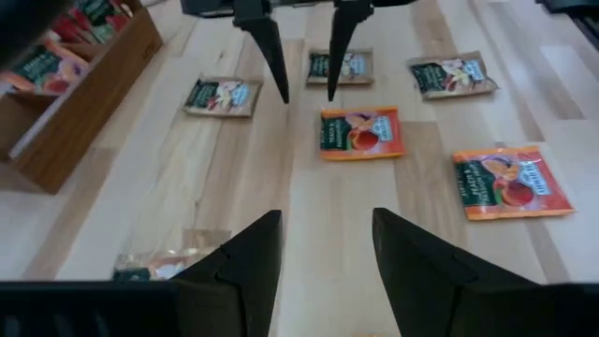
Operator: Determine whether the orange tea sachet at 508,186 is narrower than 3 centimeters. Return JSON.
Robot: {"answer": false}
